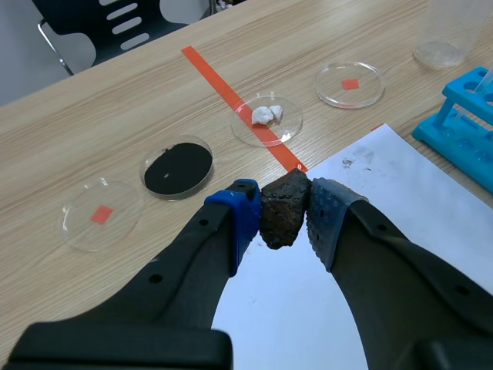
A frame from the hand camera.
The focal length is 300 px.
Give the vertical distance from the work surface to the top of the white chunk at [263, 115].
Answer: It reaches 16 mm.
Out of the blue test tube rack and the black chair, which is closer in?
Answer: The blue test tube rack sits closer.
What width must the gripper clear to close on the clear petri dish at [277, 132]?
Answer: Best guess: 91 mm.
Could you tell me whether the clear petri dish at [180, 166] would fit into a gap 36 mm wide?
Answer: no
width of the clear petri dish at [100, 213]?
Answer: Looks like 91 mm.
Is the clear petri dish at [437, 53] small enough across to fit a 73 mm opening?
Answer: yes
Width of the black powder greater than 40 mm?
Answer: yes
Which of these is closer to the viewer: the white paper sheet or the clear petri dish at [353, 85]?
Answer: The white paper sheet, I think.
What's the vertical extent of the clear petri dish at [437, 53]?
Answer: Its top is 32 mm up.
